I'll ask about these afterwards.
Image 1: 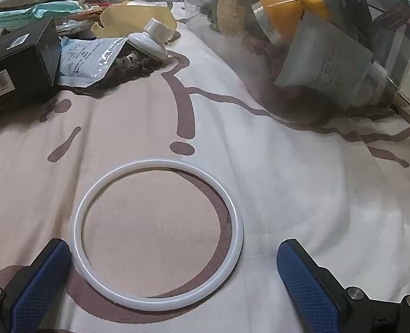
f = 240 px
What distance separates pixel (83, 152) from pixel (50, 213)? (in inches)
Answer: 1.8 in
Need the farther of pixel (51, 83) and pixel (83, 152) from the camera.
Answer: pixel (51, 83)
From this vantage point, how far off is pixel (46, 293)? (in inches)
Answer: 2.7 in
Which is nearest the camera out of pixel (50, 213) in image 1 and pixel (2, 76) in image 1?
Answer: pixel (50, 213) in image 1
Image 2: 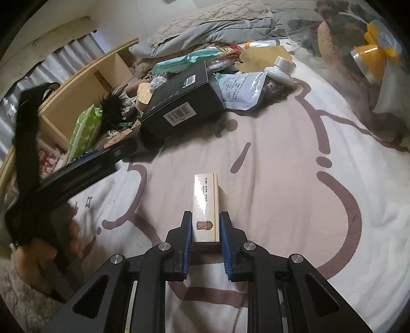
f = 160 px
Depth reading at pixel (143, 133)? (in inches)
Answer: 7.7 in
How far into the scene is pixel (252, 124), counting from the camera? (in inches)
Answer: 6.6 in
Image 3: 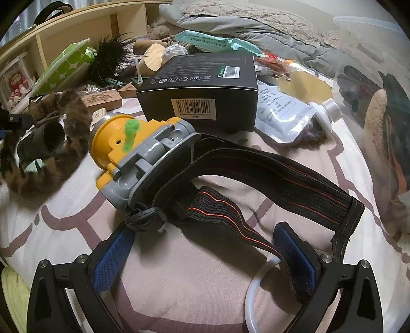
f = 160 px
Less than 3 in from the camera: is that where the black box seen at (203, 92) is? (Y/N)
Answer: N
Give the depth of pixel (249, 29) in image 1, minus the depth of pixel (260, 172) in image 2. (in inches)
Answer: 3.0 in
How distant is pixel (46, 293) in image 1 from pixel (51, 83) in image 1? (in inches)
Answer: 6.5 in
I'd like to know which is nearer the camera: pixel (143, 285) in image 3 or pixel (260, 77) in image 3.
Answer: pixel (143, 285) in image 3
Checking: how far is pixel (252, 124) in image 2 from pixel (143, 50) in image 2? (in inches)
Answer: 34.2 in
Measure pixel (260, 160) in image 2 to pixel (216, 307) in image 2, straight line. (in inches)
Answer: 4.9 in
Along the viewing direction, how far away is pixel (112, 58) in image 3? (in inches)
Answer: 9.3 in
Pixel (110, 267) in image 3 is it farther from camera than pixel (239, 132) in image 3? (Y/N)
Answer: N
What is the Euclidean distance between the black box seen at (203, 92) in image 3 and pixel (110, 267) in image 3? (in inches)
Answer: 5.0 in
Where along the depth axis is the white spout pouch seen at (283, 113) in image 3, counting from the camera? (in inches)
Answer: 6.0 in
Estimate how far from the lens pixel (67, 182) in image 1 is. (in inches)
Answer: 4.7 in
